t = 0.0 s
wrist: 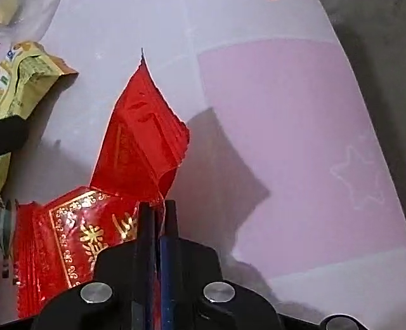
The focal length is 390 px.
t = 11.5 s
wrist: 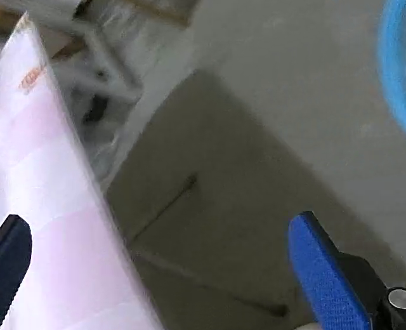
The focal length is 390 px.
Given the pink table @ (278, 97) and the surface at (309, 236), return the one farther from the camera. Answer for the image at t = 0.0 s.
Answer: the pink table @ (278, 97)
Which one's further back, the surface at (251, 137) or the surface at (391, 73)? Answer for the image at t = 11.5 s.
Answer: the surface at (251, 137)
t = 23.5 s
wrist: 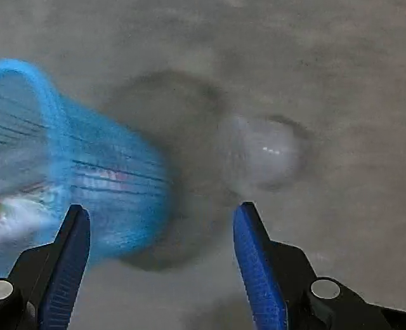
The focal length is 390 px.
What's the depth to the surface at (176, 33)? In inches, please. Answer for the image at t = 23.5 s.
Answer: 22.6 inches
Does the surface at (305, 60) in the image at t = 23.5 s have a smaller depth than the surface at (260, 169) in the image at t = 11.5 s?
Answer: yes
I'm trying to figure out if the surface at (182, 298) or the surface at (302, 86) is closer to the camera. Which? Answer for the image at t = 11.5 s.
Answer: the surface at (302, 86)
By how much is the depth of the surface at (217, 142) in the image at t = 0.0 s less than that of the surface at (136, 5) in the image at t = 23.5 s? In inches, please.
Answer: 18.6 inches
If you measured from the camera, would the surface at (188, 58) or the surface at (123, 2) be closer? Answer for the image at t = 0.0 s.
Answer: the surface at (188, 58)
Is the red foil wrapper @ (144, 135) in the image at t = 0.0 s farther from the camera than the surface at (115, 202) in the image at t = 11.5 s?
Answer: no
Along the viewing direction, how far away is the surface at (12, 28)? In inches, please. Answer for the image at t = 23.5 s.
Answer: 30.0 inches
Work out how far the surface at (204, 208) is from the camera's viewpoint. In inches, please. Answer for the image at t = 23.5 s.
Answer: 20.9 inches
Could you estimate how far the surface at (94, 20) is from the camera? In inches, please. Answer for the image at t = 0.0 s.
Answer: 8.5 inches
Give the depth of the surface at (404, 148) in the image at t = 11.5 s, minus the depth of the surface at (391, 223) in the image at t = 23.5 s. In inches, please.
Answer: 4.7 inches
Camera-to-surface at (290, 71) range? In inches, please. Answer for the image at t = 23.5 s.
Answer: 19.4 inches
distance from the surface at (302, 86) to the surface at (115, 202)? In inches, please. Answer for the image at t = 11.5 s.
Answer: 26.3 inches
